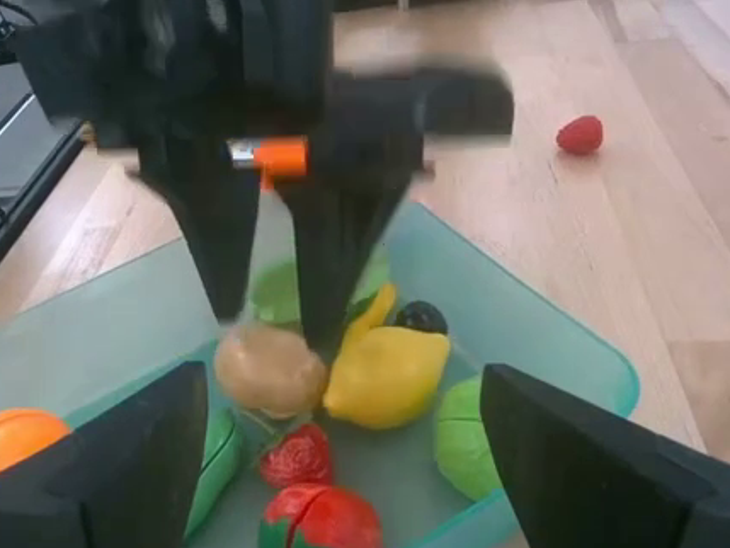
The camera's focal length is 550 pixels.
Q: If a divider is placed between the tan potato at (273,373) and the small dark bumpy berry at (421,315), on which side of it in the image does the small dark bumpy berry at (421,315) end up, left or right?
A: right
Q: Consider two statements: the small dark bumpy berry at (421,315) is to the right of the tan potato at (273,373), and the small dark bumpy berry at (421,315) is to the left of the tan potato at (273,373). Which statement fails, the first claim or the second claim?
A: the second claim
